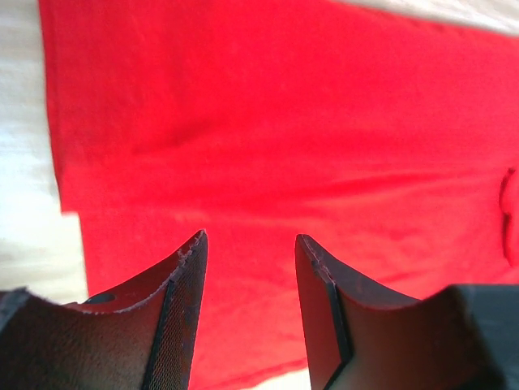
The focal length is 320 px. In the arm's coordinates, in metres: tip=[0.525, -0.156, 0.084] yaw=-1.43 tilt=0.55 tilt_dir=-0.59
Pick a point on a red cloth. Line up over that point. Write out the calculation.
Red cloth: at (258, 122)
Where the gripper would land: (214, 181)
Error right in the picture ≈ 0.029 m
Error up in the picture ≈ 0.036 m
Picture right, in the arm's axes = (cos(yaw), sin(yaw)) = (cos(-1.43), sin(-1.43)) = (0.140, -0.990)
Picture up, in the arm's axes = (-sin(yaw), cos(yaw)) = (0.990, 0.140)
Move = error right × picture right + error up × picture up = 0.029 × (0.140, -0.990) + 0.036 × (0.990, 0.140) = (0.040, -0.024) m
Goal = tip + move = (0.525, -0.156) + (0.040, -0.024) = (0.565, -0.180) m
Length of the move = √(0.040² + (-0.024)²) = 0.047 m
Already lined up (within 0.02 m)? 0.047 ≥ 0.02, so no
